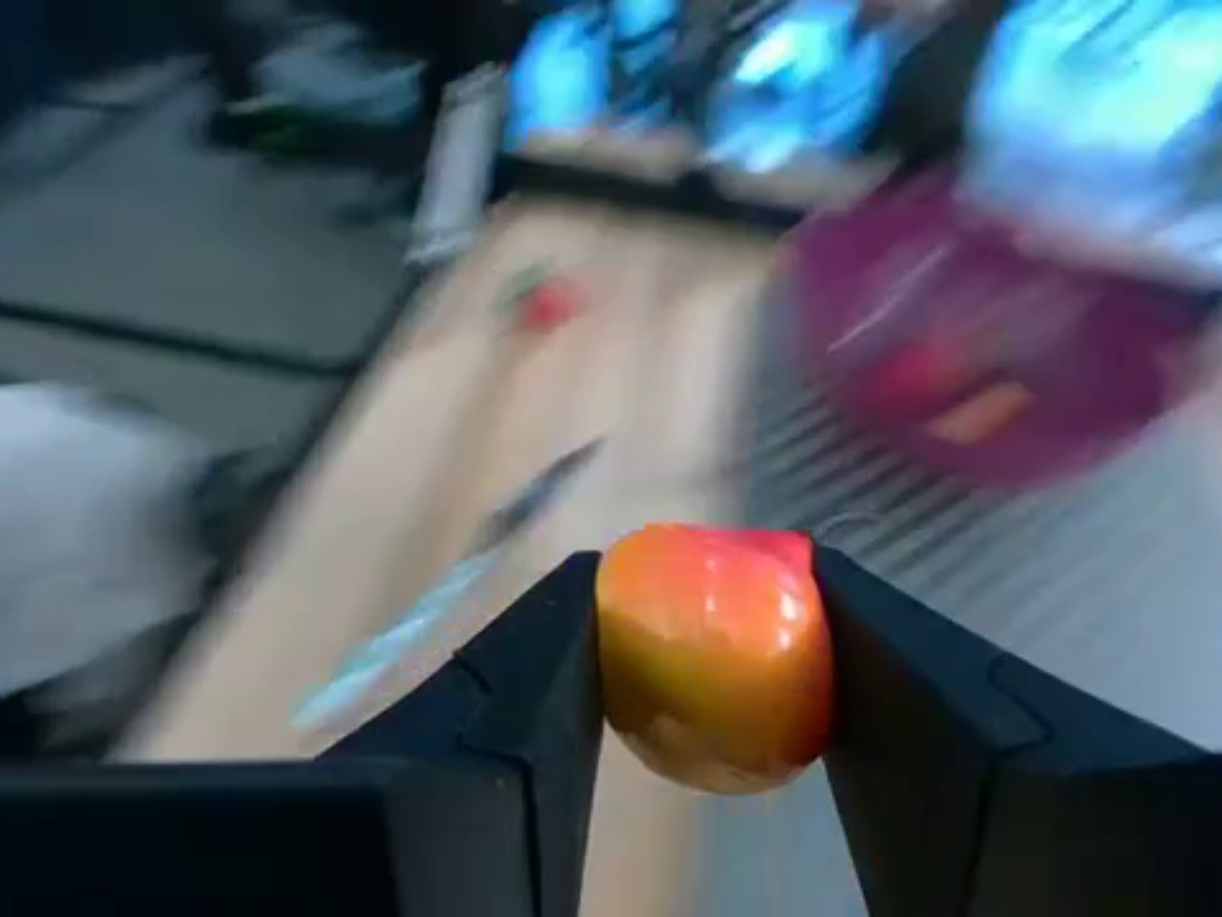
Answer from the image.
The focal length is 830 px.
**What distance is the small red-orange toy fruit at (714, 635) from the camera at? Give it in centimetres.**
9 centimeters.

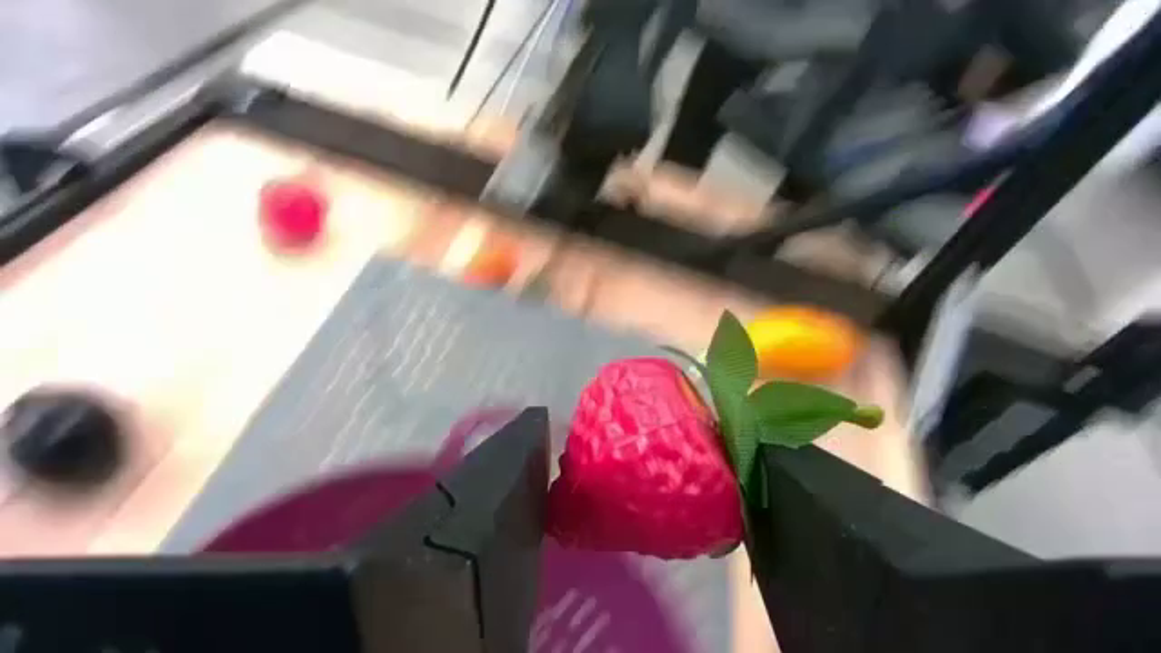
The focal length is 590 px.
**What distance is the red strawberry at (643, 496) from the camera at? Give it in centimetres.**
9 centimeters.

